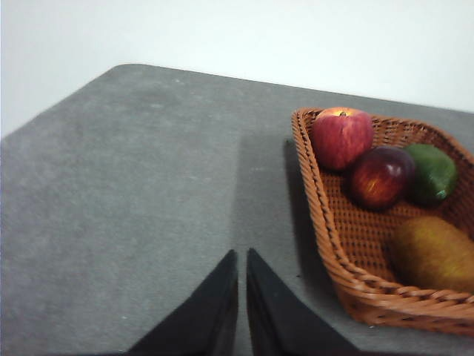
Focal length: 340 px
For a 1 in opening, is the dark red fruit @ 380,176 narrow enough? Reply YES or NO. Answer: NO
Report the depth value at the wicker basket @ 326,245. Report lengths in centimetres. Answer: 22 cm
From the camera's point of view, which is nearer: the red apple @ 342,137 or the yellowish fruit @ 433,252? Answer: The yellowish fruit
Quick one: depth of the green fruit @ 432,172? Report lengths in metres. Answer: 0.34 m
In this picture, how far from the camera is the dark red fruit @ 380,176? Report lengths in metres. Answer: 0.32 m
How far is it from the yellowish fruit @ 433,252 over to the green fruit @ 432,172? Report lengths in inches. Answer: 5 in
